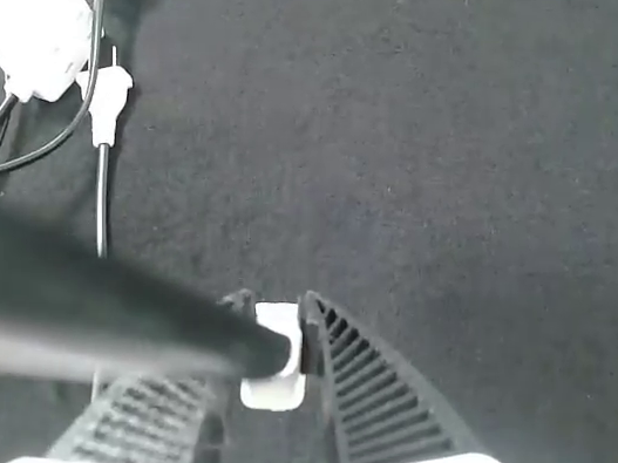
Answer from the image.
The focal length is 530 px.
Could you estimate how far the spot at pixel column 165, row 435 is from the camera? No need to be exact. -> around 9 cm
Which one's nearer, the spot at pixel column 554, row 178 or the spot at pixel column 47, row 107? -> the spot at pixel column 554, row 178
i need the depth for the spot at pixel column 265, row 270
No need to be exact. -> around 22 cm
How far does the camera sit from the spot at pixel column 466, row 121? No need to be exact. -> around 23 cm
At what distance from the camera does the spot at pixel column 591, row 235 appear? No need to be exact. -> around 21 cm
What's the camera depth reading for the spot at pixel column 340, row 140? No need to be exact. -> around 24 cm
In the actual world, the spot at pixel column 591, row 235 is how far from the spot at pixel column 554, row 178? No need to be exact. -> around 3 cm
